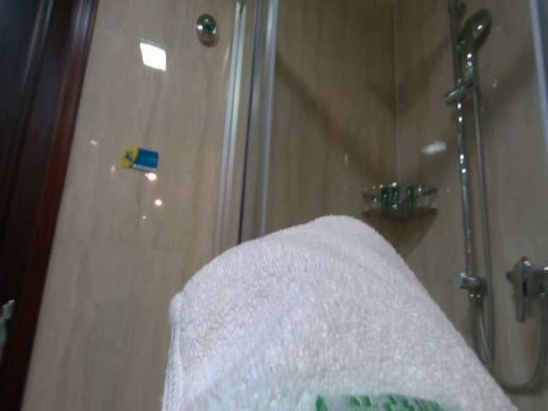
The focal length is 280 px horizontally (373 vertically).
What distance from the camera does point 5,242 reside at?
3.010 feet

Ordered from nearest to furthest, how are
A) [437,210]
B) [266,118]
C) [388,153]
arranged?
[266,118] < [437,210] < [388,153]

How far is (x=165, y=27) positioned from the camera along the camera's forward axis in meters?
1.100

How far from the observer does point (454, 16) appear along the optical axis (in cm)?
108.9

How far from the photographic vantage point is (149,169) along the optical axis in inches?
39.57

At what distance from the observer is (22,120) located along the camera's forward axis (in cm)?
98.5

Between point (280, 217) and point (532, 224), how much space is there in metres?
0.795

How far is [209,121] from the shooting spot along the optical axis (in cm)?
110.0

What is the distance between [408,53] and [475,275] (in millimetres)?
874

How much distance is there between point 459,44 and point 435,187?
413 mm

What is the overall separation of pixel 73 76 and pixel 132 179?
33.3 cm

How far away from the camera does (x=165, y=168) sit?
3.354 feet

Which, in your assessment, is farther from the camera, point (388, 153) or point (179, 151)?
point (388, 153)

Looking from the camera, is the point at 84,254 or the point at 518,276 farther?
the point at 84,254

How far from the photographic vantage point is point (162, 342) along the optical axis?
926 millimetres

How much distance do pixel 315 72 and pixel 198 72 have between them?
53.2 cm

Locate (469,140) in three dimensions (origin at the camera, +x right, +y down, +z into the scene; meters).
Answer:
(0.688, -0.183, 0.989)

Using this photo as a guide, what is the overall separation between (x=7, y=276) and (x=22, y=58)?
59.2 cm

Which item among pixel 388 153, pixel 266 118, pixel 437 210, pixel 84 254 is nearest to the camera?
pixel 266 118

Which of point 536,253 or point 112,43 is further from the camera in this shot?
point 112,43

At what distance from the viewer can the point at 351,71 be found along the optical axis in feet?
4.467

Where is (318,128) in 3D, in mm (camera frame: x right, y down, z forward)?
(184, -276, 1259)

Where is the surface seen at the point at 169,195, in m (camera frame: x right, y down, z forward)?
(-0.395, -0.037, 1.011)
